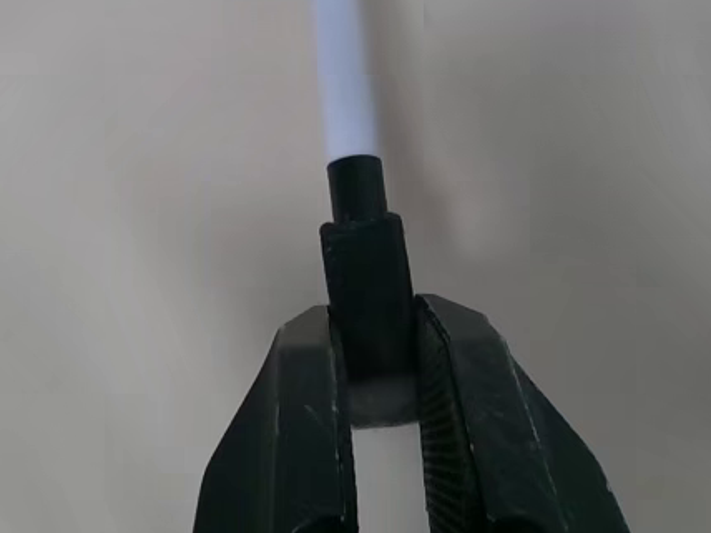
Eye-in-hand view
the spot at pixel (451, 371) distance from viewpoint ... 0.074 meters.
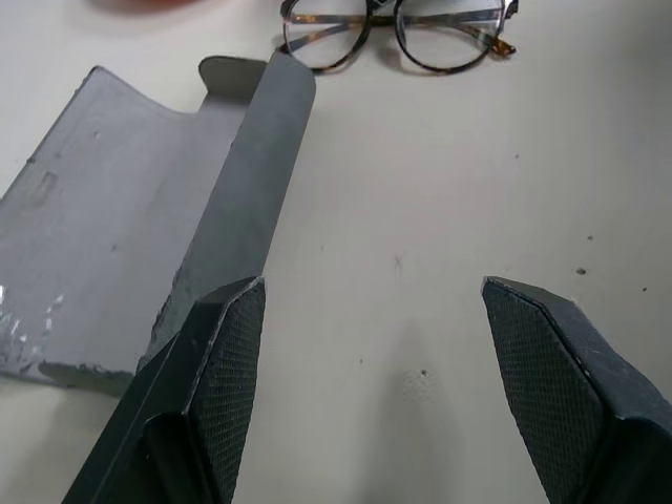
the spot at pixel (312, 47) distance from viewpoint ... 0.242 meters.
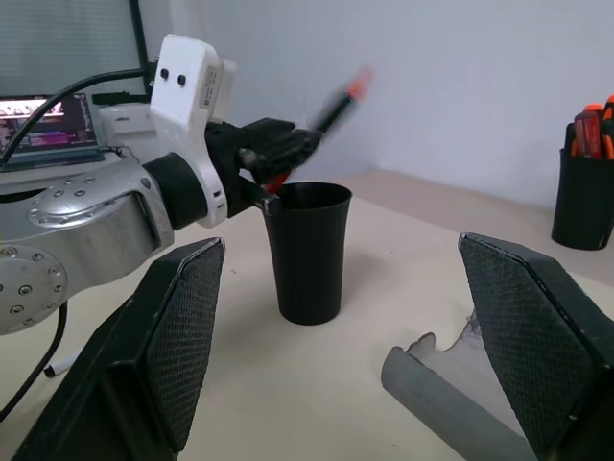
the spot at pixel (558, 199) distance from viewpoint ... 0.501 meters.
